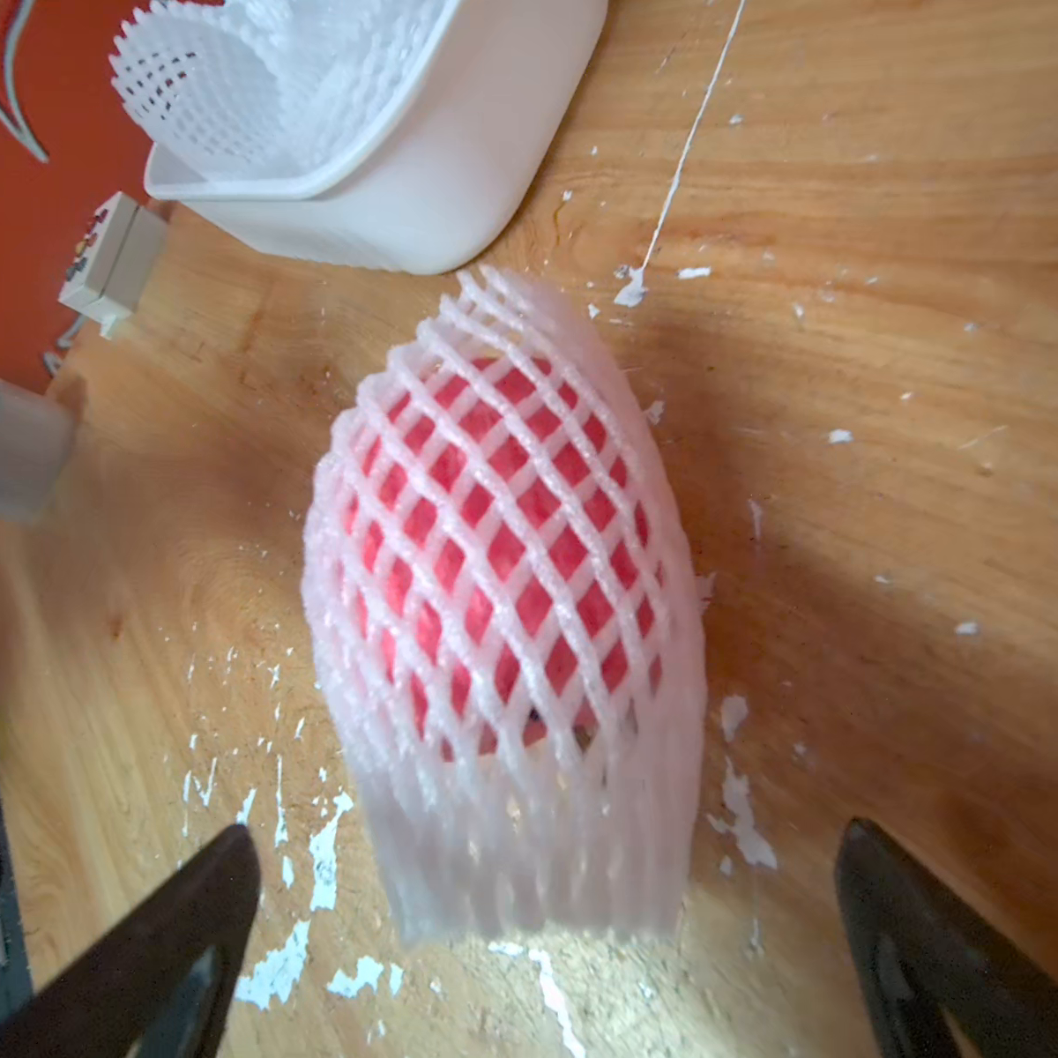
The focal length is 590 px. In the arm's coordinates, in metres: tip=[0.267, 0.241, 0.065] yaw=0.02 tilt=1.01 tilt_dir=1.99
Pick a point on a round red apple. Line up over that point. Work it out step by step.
Round red apple: pixel (483, 514)
Going straight down, the gripper lands at: (554, 853)
Error right in the picture ≈ -0.003 m
Error up in the picture ≈ 0.049 m
Picture right, in the arm's axes = (cos(yaw), sin(yaw)) = (cos(0.02), sin(0.02)) = (1.000, 0.020)
Picture up, in the arm's axes = (-sin(yaw), cos(yaw)) = (-0.020, 1.000)
Move = error right * picture right + error up * picture up = -0.003 * (1.000, 0.020) + 0.049 * (-0.020, 1.000) = (-0.004, 0.049) m
Target = tip + move = (0.267, 0.241) + (-0.004, 0.049) = (0.263, 0.290) m
Distance to move = sqrt((-0.004)^2 + 0.049^2) = 0.049 m
Already lined up (within 0.02 m)? 0.049 >= 0.02, so no
